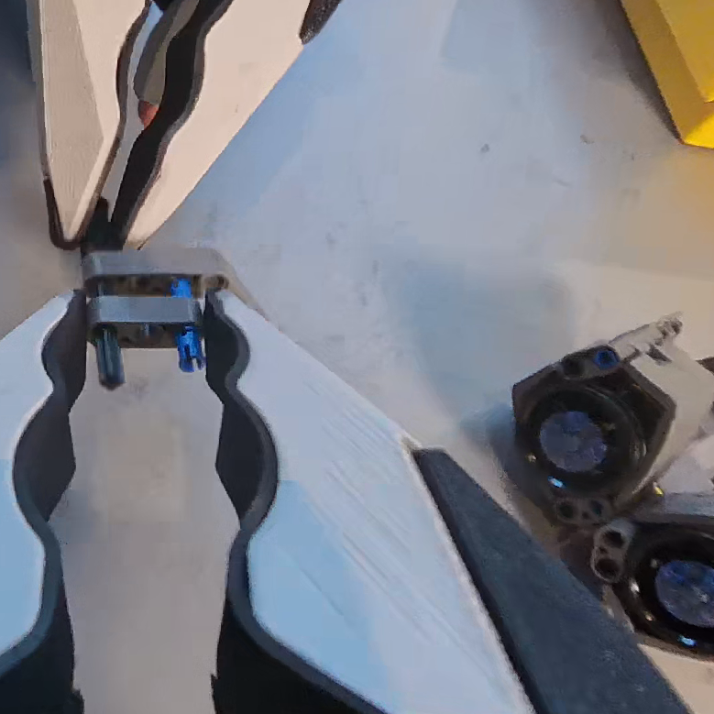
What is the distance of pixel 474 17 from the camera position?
0.339 m

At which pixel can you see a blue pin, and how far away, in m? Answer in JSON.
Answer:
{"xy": [188, 348], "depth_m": 0.139}

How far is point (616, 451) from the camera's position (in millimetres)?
208

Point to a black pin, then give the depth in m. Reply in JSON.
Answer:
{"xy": [109, 363], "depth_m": 0.133}

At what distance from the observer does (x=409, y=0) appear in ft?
1.065

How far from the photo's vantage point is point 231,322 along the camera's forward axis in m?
0.122

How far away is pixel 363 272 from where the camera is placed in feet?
0.801
